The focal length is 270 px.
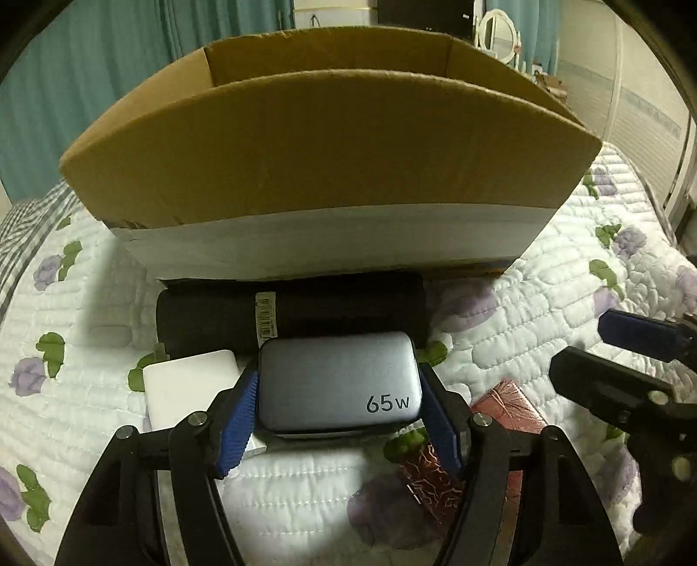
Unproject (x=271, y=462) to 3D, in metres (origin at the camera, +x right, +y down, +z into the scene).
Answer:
(-0.030, 0.075, 0.103)

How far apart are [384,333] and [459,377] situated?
0.05 metres

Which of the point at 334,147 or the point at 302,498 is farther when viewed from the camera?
the point at 302,498

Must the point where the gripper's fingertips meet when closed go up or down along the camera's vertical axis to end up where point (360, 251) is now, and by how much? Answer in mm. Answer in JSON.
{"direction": "up", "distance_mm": 54}

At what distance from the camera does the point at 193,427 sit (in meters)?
0.07

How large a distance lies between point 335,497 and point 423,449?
45 mm

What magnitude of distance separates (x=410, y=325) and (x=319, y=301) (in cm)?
4.6

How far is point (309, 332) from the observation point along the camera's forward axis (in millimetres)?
122

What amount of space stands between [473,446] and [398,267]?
0.09m

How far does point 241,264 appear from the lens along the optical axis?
10.9 centimetres

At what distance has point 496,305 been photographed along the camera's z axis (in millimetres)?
130

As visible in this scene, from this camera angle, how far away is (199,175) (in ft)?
0.22

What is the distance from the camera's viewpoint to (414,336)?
0.13m

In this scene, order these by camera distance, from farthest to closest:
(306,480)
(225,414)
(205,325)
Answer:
(205,325)
(306,480)
(225,414)

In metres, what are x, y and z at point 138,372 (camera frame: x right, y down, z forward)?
(-0.112, 0.042, 0.115)

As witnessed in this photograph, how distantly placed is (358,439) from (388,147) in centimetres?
11.6

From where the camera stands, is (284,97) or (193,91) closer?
(284,97)

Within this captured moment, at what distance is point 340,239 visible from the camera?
0.334 feet

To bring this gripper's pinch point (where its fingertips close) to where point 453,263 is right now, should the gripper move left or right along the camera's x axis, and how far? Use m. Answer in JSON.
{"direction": "right", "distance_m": 0.060}

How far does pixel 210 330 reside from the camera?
0.12 m

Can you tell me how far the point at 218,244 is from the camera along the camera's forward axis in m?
0.10

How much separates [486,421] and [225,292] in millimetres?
125

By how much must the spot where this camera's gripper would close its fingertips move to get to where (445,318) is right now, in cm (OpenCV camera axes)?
(5.7, -2.4, 0.4)

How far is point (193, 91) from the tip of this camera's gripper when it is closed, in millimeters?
217

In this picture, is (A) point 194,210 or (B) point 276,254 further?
(B) point 276,254

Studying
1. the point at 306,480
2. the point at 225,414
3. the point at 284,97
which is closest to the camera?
the point at 284,97

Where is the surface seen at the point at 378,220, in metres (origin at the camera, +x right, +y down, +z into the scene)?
(0.015, -0.028, 0.094)
